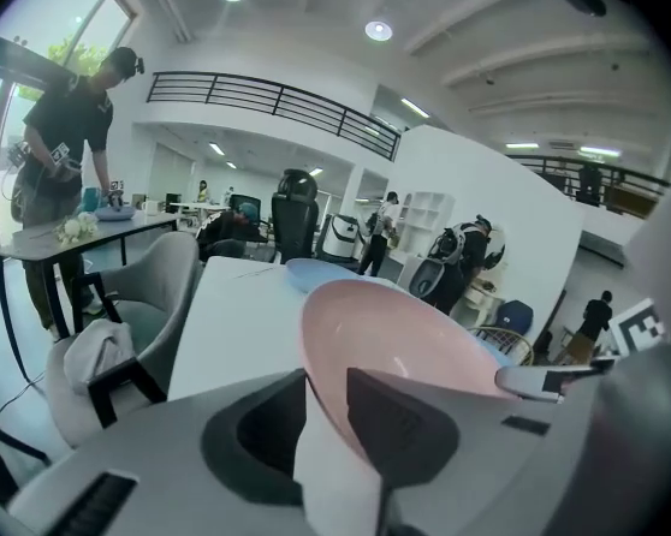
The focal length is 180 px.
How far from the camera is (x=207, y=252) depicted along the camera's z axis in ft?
5.118

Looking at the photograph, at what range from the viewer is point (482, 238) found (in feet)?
4.789

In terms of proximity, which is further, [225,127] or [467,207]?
[225,127]

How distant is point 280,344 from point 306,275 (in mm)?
300

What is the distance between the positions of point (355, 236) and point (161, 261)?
141.39 inches

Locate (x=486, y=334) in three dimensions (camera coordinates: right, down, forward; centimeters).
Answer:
(178.7, 74.4, 172.9)

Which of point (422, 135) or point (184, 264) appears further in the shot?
point (422, 135)

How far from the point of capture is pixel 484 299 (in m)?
1.689

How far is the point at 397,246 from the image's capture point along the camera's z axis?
3438mm

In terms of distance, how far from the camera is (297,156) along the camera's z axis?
4763 millimetres

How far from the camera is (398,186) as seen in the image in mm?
3945

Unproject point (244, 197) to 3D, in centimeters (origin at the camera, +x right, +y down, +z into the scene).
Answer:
(-133.4, -107.4, 245.4)

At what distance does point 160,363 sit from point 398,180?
4710 mm

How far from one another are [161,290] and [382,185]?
5.780 m

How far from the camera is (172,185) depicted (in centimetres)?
439.6

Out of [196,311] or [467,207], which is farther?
[467,207]

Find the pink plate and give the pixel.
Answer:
(405,344)

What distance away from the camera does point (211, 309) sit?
24.3cm
